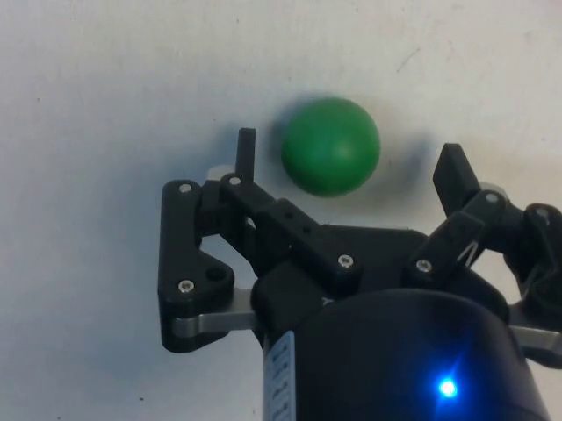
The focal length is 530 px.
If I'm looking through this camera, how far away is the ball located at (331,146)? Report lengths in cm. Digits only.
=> 21.3
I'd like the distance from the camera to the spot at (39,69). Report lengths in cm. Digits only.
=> 23.0
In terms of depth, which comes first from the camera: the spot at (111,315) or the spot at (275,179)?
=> spot at (275,179)
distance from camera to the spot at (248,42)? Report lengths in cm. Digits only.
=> 22.4
